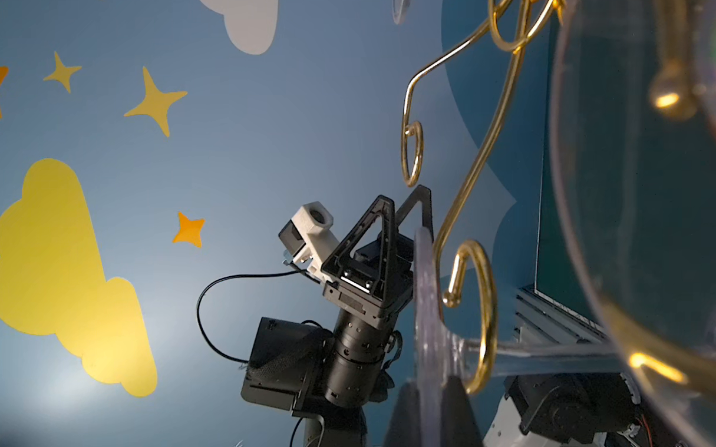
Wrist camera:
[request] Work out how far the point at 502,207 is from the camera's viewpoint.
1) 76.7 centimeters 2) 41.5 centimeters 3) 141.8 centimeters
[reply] 1
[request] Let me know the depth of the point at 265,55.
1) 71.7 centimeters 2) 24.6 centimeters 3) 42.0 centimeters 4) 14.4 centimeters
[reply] 1
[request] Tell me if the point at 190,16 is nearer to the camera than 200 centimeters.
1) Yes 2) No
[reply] 1
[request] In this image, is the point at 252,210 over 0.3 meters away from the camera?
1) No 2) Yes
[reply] 2
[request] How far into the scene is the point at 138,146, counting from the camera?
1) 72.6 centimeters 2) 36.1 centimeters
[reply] 1
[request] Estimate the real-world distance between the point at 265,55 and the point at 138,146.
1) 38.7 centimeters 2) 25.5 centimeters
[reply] 2
